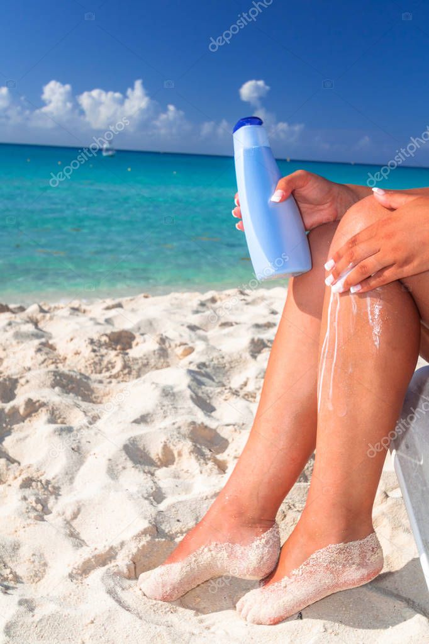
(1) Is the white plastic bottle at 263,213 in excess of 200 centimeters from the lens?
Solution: No.
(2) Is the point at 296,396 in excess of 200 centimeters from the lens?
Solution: No.
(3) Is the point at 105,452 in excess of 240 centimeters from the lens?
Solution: No.
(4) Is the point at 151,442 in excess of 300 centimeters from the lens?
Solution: No.
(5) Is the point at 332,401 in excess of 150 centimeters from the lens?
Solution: No.
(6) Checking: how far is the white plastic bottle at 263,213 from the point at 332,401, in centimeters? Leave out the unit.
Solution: 24.1
